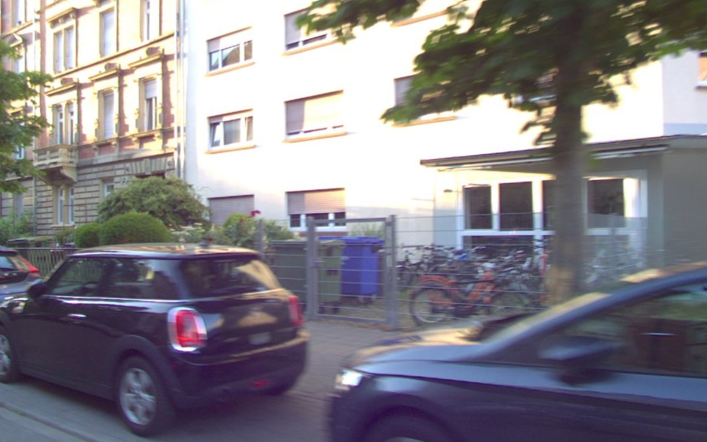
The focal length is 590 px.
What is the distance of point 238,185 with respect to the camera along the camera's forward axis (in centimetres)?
2013

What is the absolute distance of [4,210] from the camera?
29596mm

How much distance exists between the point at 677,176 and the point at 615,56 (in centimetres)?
1028

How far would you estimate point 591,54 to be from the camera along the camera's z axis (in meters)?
4.62

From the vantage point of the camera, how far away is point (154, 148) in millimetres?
22667

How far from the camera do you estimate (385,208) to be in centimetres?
1704

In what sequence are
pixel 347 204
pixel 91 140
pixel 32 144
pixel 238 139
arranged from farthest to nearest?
pixel 91 140
pixel 238 139
pixel 347 204
pixel 32 144

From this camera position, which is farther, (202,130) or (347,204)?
(202,130)

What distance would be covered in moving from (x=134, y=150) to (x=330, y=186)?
33.0 feet

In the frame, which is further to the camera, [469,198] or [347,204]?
[347,204]

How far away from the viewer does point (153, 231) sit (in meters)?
13.1

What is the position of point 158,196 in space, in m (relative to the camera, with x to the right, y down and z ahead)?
(-6.27, -0.78, 18.33)

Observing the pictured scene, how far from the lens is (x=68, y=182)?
2603cm

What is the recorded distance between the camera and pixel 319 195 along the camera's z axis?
18.5 m

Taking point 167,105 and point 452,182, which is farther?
point 167,105

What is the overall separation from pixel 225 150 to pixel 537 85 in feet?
52.0

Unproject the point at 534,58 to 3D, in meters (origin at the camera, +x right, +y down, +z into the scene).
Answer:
(1.30, -1.16, 4.57)

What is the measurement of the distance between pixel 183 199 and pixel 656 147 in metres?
12.5

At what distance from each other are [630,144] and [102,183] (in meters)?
20.4

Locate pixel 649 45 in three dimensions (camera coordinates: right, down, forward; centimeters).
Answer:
(197, -115, 435)

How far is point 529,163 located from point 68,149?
66.5 ft

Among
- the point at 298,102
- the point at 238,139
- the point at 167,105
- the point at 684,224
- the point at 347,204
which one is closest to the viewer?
the point at 684,224

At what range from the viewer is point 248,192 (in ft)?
65.2
